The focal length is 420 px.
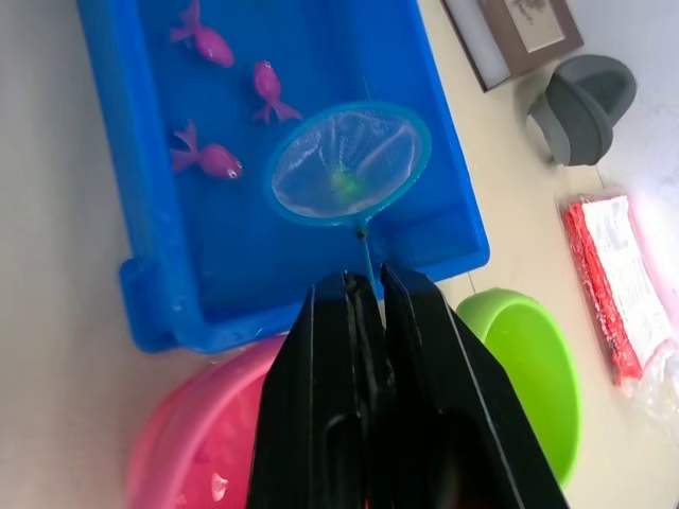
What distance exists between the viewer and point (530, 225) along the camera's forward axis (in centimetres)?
41.6

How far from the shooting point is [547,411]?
254mm

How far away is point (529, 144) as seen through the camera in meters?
0.444

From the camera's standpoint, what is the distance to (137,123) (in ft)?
0.482

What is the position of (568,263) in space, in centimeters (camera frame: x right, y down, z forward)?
(24.5, 1.2, 44.3)

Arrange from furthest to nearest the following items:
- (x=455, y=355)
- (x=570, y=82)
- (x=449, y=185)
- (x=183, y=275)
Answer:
(x=570, y=82) > (x=449, y=185) > (x=183, y=275) > (x=455, y=355)

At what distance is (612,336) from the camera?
0.454 m

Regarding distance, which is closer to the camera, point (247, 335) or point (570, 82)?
point (247, 335)

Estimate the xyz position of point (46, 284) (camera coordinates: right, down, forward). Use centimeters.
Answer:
(-11.6, 1.3, 16.3)

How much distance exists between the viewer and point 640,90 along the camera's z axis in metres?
0.561

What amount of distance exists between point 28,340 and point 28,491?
0.053m

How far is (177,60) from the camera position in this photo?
216 mm

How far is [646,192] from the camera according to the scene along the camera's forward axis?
56.0cm

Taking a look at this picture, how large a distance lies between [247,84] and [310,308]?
20.1 cm

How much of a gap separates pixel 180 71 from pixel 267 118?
51 mm

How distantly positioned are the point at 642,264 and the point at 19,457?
2.101 feet

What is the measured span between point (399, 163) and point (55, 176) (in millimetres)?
145

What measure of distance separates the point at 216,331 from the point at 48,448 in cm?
7.7

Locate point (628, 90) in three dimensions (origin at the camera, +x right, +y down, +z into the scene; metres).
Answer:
(0.362, -0.202, 0.514)

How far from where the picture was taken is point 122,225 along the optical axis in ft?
0.603

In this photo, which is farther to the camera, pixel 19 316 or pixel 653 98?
pixel 653 98

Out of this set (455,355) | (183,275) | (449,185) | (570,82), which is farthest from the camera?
(570,82)

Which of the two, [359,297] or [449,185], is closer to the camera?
[359,297]
